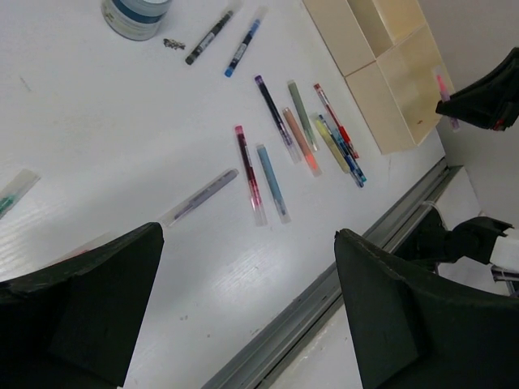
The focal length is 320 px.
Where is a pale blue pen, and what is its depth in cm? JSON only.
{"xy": [262, 151], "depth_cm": 45.2}
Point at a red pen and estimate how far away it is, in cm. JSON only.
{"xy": [318, 88], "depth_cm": 53.3}
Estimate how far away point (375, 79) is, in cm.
53.8
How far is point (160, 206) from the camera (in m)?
0.369
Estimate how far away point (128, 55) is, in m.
0.368
